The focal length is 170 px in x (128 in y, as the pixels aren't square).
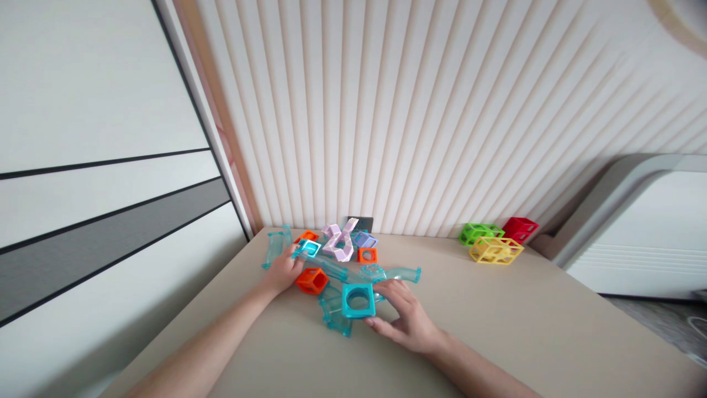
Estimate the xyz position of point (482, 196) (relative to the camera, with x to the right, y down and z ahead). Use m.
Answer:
(0.405, 0.012, 0.516)

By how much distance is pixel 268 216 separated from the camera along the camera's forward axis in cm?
62.9

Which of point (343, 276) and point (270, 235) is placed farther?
point (270, 235)

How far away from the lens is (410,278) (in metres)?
0.44

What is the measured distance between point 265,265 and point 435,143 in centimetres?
60.0

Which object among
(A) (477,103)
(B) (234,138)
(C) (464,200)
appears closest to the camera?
(A) (477,103)

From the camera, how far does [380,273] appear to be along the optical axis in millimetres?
418

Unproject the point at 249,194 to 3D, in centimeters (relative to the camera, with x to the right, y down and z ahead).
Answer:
(-33.4, 0.4, 57.6)

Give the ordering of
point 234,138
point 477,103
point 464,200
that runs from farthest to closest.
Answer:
point 464,200 > point 234,138 > point 477,103

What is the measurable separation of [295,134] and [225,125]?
7.19 inches

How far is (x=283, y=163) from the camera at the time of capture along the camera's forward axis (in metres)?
0.49

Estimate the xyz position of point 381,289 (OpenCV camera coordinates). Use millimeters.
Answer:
(55, 210, 284)

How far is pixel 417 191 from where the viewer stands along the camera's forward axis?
1.703 feet

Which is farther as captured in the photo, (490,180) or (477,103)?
(490,180)

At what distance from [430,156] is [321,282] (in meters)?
0.48

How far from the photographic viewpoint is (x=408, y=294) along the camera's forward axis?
297 mm

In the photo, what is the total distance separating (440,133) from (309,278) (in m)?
0.53

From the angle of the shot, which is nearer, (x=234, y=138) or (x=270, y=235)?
(x=234, y=138)

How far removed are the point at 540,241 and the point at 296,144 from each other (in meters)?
0.89

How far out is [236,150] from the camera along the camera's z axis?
48.3 centimetres

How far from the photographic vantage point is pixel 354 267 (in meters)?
0.46

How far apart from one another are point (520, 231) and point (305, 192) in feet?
2.27

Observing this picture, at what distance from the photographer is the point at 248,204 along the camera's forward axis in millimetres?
604
